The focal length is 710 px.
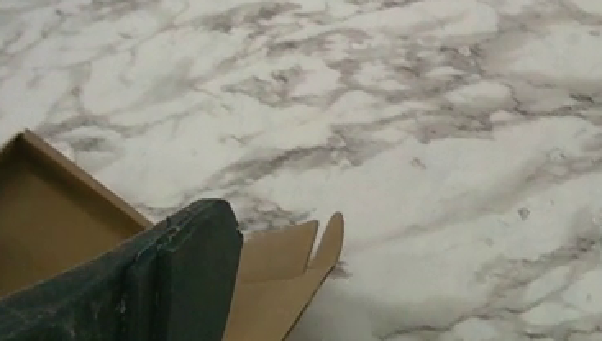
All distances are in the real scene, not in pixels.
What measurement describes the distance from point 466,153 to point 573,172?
0.069 meters

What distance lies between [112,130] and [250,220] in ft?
0.583

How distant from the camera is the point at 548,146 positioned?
1.333 ft

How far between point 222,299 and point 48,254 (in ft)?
0.900

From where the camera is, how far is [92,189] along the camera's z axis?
1.314ft

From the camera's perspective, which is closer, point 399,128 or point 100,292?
point 100,292

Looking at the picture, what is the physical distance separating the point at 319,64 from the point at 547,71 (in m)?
0.176

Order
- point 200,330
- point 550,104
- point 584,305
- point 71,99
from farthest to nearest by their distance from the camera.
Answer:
point 71,99
point 550,104
point 584,305
point 200,330

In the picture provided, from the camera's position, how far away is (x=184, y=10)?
26.38 inches

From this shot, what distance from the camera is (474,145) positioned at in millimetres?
431

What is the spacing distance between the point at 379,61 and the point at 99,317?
438 mm

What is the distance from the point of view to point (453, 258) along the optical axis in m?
0.385

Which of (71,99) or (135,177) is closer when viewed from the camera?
(135,177)

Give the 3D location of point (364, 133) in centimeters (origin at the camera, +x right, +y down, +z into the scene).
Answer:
(4.3, -2.5, 47.5)

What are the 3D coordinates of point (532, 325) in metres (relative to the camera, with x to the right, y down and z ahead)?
(0.114, 0.077, 0.342)

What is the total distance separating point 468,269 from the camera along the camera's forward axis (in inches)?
14.86

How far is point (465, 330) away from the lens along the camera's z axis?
35.7 centimetres

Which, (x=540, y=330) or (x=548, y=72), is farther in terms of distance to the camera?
(x=548, y=72)

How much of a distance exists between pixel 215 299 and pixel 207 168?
0.376m

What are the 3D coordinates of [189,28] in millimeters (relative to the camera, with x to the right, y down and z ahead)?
(-95, -125, 646)

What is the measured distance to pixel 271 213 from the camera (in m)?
0.463

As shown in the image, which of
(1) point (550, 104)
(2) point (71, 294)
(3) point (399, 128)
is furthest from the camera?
(3) point (399, 128)

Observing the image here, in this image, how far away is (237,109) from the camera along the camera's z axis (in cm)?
54.6
